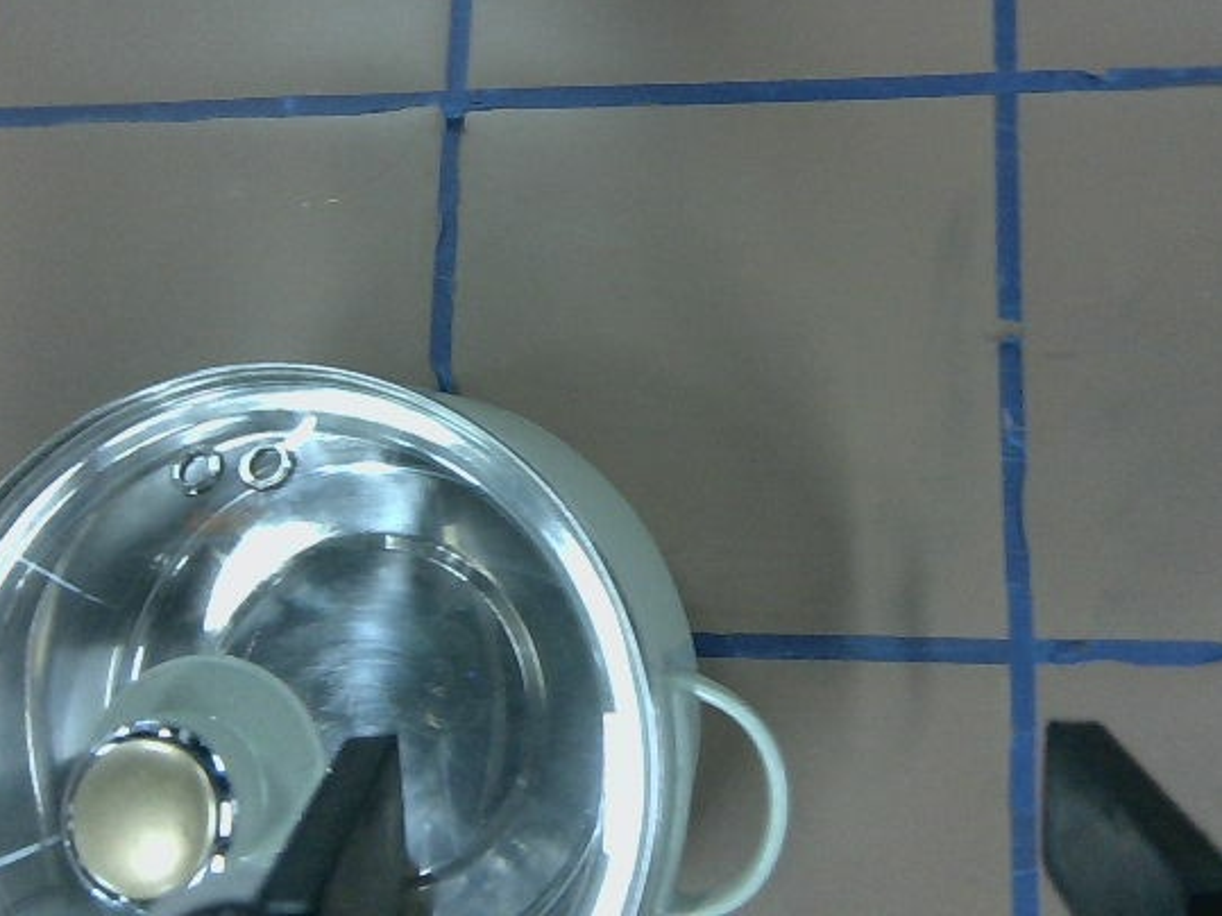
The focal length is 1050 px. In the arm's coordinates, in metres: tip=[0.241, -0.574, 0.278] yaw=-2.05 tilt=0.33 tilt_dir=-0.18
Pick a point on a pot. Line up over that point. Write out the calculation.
Pot: pixel (266, 570)
Going straight down, the gripper lands at: (741, 646)
Gap right in the image ≈ -0.181 m
Gap up in the image ≈ 0.034 m
Image right, in the arm's axes = (cos(yaw), sin(yaw)) = (cos(-2.05), sin(-2.05)) = (-0.461, -0.887)
Image up, in the arm's axes = (-sin(yaw), cos(yaw)) = (0.887, -0.461)
Move = gap right × image right + gap up × image up = -0.181 × (-0.461, -0.887) + 0.034 × (0.887, -0.461) = (0.114, 0.145) m
Goal = tip + move = (0.241, -0.574) + (0.114, 0.145) = (0.355, -0.429) m
Distance to move = √(0.114² + 0.145²) = 0.184 m
Already lined up (within 0.02 m)? 0.184 ≥ 0.02, so no
